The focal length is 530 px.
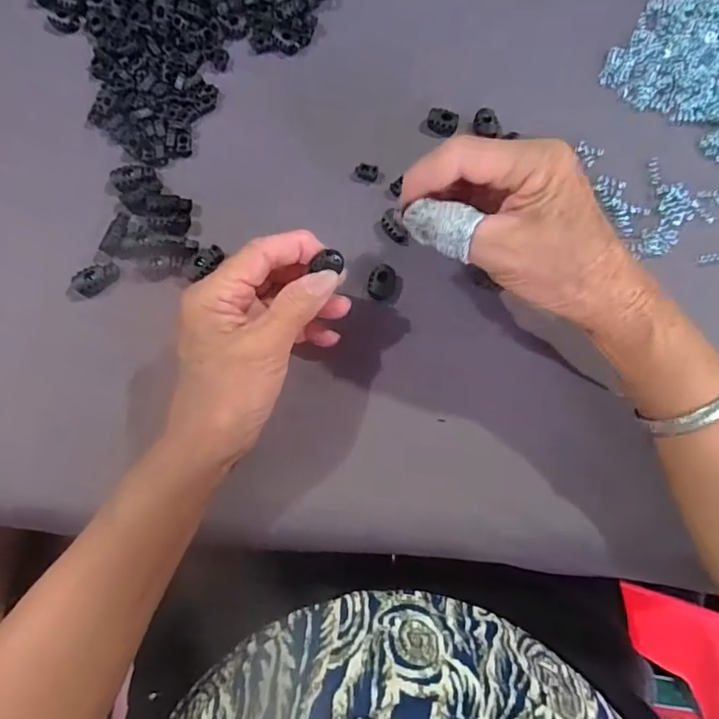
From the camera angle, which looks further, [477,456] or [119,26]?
[119,26]

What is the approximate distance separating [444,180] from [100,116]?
0.271 metres

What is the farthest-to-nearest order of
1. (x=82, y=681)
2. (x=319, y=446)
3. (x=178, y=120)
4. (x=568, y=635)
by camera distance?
(x=568, y=635) > (x=178, y=120) > (x=319, y=446) > (x=82, y=681)

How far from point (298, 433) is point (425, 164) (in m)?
0.168

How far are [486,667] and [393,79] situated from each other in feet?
1.343

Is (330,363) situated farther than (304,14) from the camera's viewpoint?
No

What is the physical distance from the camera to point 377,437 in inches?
12.66

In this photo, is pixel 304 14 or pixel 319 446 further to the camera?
pixel 304 14

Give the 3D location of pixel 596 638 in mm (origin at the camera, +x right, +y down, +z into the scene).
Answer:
(183, 215, 410)

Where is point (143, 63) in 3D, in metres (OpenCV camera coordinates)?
(-0.158, -0.216, 0.389)

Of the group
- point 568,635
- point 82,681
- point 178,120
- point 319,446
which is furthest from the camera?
point 568,635

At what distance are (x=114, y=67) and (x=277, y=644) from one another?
1.353 feet

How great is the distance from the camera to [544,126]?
0.388 m

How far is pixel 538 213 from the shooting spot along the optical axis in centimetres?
24.6

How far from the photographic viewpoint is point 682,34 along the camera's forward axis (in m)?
0.398

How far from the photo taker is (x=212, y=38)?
0.402 m

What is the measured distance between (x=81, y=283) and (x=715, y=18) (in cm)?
49.8

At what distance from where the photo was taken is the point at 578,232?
0.245m

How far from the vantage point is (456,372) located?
36.8cm

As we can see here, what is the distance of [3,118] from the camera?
65.8cm

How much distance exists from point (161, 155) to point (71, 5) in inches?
6.19

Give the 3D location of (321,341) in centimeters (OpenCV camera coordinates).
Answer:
(-2.3, -1.1, 32.4)

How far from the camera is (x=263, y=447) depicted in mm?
317
